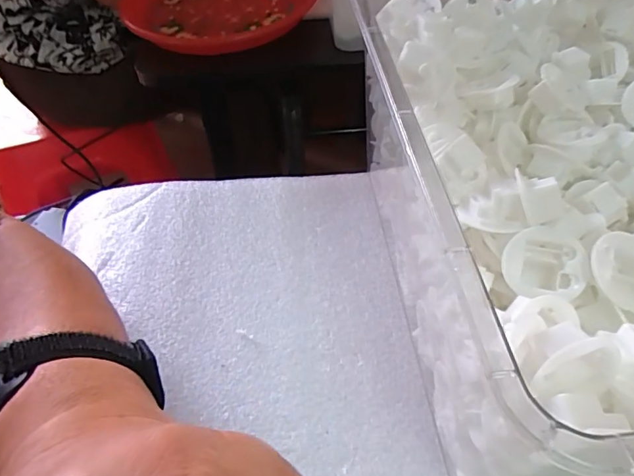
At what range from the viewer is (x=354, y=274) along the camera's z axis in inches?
13.22

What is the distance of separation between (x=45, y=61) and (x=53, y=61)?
0.042ft

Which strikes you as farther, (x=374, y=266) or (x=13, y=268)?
(x=374, y=266)

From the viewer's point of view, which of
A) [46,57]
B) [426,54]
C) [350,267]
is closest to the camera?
[426,54]

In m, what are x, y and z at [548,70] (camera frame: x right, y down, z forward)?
(0.131, -0.095, 0.272)

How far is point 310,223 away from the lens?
0.37 meters

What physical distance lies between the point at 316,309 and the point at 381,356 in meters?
0.05

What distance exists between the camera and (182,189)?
15.16 inches

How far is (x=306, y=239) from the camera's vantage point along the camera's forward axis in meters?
0.35

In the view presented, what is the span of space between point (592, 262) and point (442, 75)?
115 millimetres

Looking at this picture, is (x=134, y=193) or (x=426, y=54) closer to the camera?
(x=426, y=54)

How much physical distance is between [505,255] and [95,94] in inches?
31.60

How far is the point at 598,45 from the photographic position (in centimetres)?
29.9

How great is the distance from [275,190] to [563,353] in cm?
26.6

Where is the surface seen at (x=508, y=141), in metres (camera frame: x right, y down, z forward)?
(0.104, -0.052, 0.262)

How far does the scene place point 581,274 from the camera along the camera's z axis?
0.20 m

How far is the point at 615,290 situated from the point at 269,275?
20.7 cm

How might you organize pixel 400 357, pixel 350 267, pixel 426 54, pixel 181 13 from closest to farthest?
pixel 426 54 → pixel 400 357 → pixel 350 267 → pixel 181 13

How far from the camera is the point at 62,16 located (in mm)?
744

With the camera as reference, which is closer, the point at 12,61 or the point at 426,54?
the point at 426,54

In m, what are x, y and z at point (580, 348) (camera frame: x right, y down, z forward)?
(0.085, 0.036, 0.158)

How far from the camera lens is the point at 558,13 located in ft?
1.00

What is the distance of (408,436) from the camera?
0.878 feet
